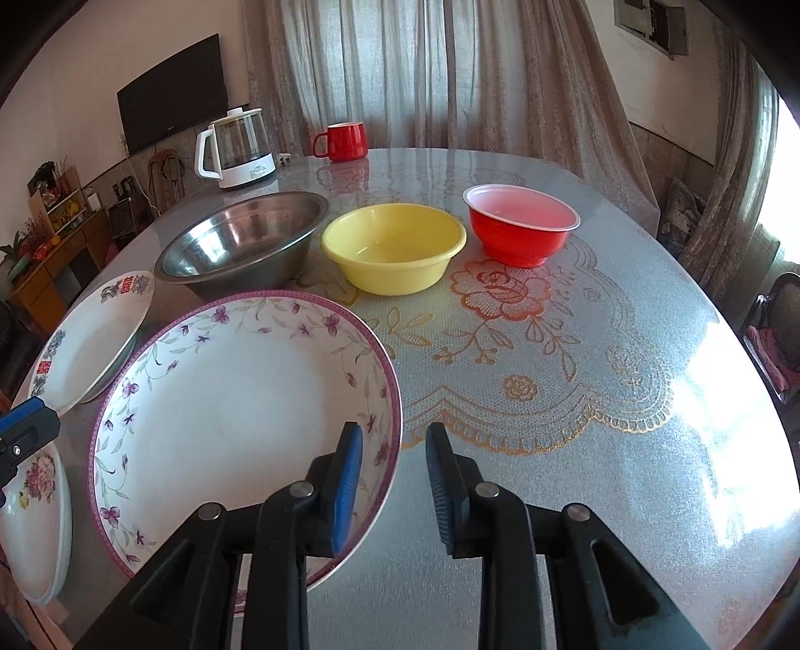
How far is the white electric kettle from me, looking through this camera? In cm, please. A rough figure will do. 48 centimetres.
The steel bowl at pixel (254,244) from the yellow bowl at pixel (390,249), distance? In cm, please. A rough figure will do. 15 centimetres.
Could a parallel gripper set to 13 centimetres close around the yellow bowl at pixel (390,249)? Yes.
